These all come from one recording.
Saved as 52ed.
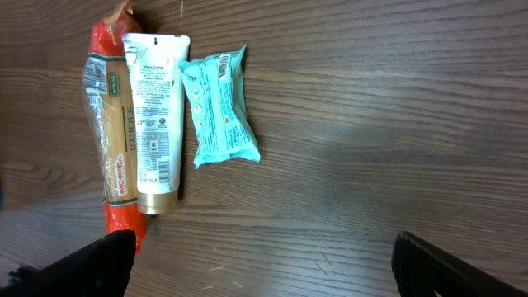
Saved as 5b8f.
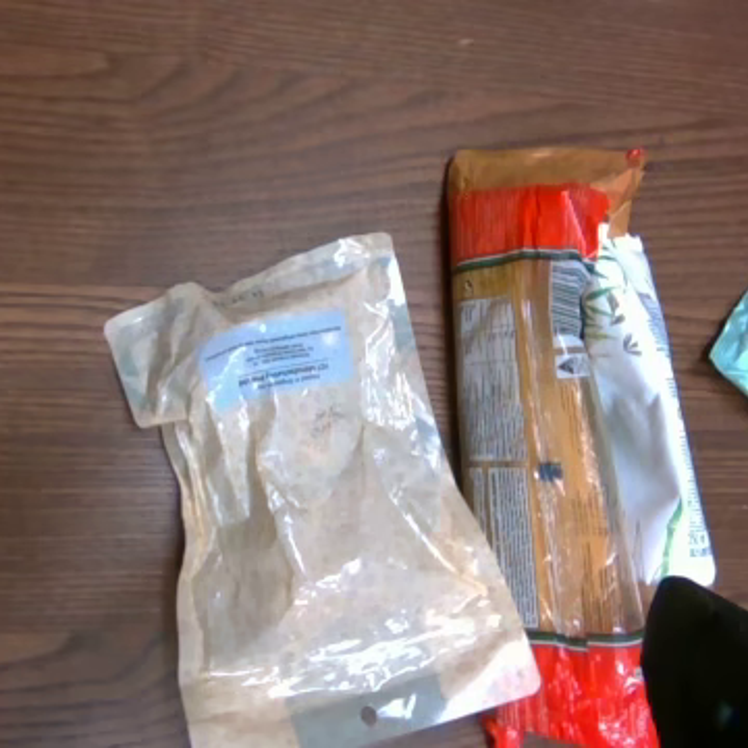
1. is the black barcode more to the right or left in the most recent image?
right
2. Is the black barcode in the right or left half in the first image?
left
